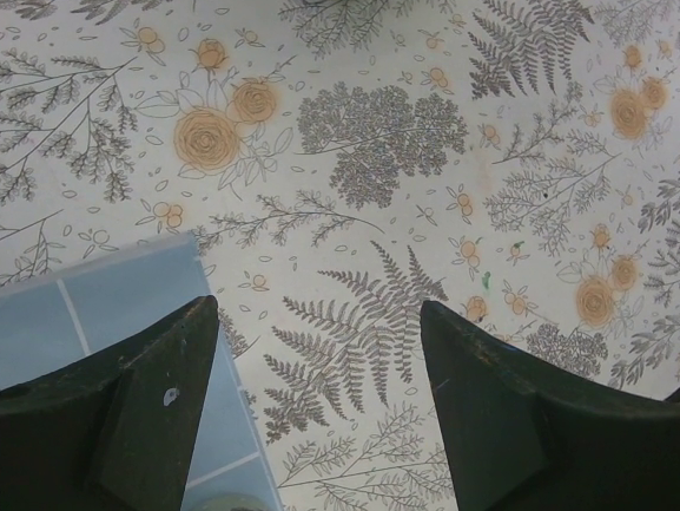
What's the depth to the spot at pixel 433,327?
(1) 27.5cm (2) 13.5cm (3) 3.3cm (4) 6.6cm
2
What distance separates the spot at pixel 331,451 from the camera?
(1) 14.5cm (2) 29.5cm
2
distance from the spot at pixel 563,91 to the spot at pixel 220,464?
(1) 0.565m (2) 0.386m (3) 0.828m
2
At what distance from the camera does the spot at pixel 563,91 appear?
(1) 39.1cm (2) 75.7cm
1
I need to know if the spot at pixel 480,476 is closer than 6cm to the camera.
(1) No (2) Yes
1
